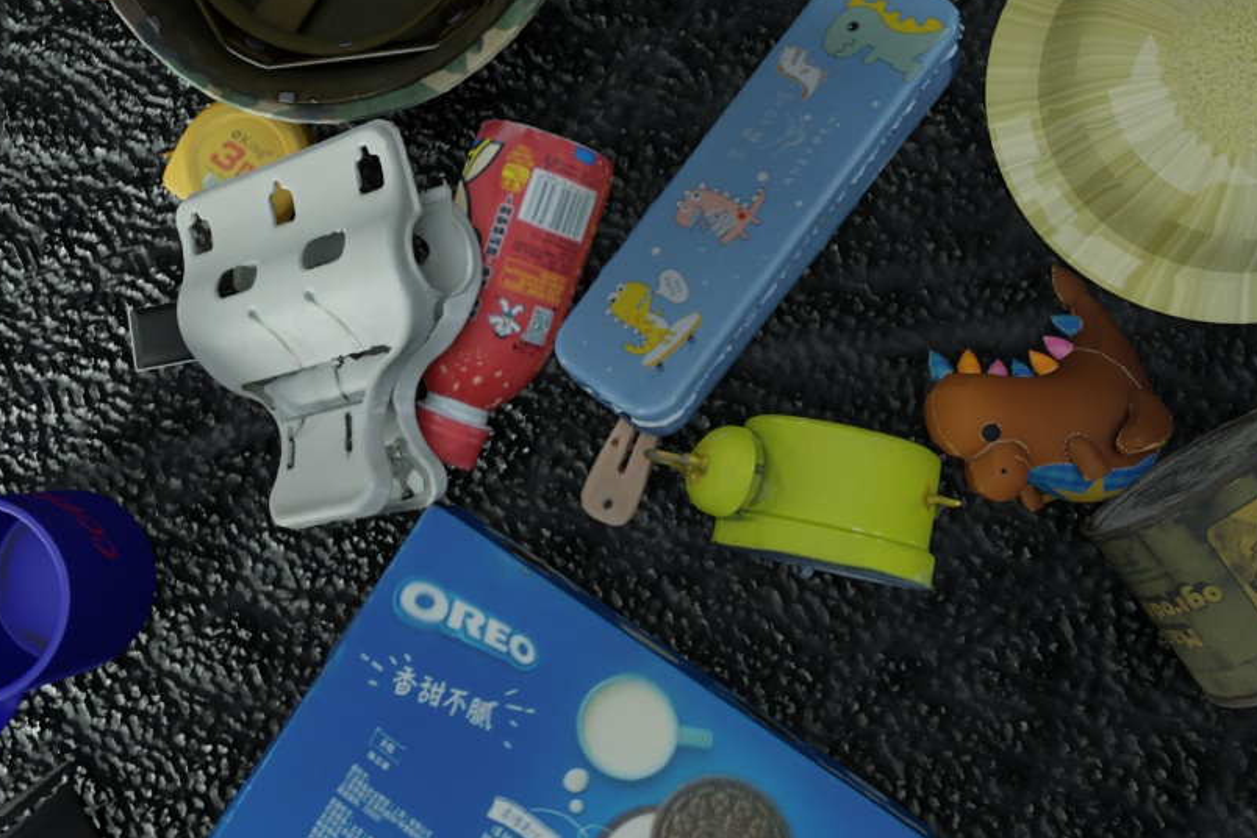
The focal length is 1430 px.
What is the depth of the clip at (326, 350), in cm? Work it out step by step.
Opposite edges: (339, 133), (337, 522)
True size: about 15.3 cm
Size in the image = sqrt((339 - 337)^2 + (522 - 133)^2) = 389 px
Distance = focal length * true size / size in the image = 1430 * 15.3 / 389 = 56.2 cm
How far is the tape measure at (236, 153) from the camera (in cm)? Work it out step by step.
Opposite edges: (164, 185), (304, 126)
True size: about 6.6 cm
Size in the image = sqrt((304 - 164)^2 + (185 - 126)^2) = 152 px
Distance = focal length * true size / size in the image = 1430 * 6.6 / 152 = 62.1 cm
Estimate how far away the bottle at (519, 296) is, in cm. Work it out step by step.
Opposite edges: (553, 133), (443, 464)
True size: about 14.2 cm
Size in the image = sqrt((553 - 443)^2 + (464 - 133)^2) = 349 px
Distance = focal length * true size / size in the image = 1430 * 14.2 / 349 = 58.2 cm
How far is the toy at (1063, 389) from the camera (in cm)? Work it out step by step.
Opposite edges: (1052, 268), (1171, 435)
True size: about 7.8 cm
Size in the image = sqrt((1171 - 1052)^2 + (435 - 268)^2) = 205 px
Distance = focal length * true size / size in the image = 1430 * 7.8 / 205 = 54.4 cm
